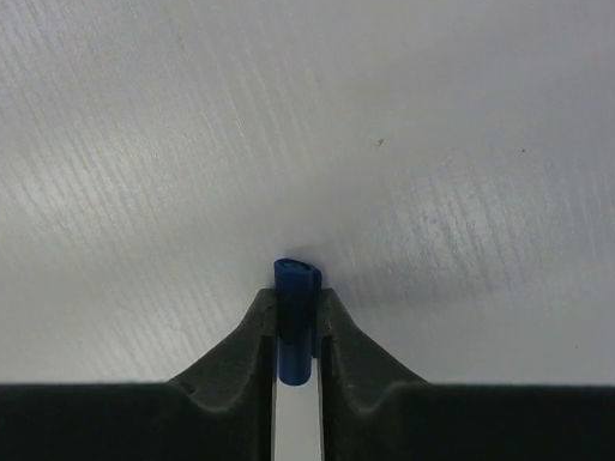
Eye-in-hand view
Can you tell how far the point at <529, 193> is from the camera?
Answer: roughly 13.8cm
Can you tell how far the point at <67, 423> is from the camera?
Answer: roughly 3.2cm
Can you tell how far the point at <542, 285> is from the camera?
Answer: roughly 14.7cm
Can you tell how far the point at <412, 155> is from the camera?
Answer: roughly 13.4cm
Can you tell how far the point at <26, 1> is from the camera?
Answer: roughly 12.3cm
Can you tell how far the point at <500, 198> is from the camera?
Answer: roughly 13.8cm
